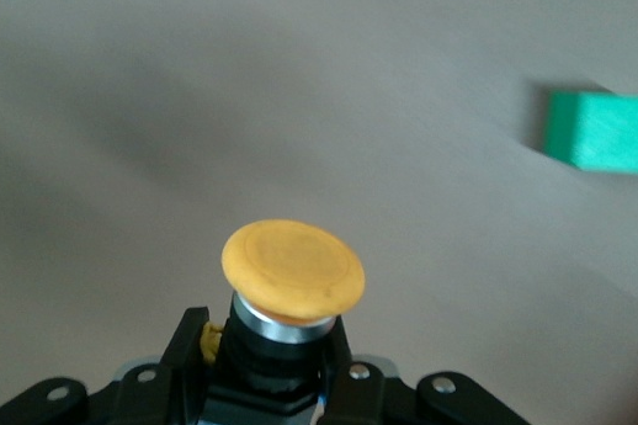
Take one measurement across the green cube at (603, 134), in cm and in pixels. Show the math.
Actual span: about 5.1 cm
Edge pixels: (600, 170), (608, 94)
Apparent span = sqrt((608 - 600)^2 + (170 - 94)^2) = 76 px
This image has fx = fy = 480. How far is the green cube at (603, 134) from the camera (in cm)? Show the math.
Depth = focal length * actual span / apparent span = 480 * 5.1 / 76 = 32.2 cm
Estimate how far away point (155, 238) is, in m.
0.411
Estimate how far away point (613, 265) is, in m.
0.378
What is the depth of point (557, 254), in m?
0.381
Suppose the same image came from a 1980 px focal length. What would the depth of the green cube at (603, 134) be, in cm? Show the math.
Depth = focal length * actual span / apparent span = 1980 * 5.1 / 76 = 132.9 cm
